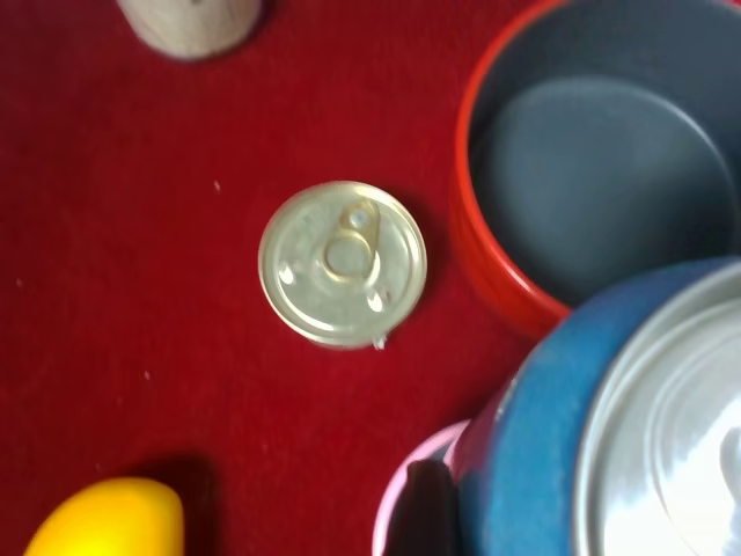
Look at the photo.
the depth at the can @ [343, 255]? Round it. ~28 cm
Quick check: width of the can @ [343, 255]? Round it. ~7 cm
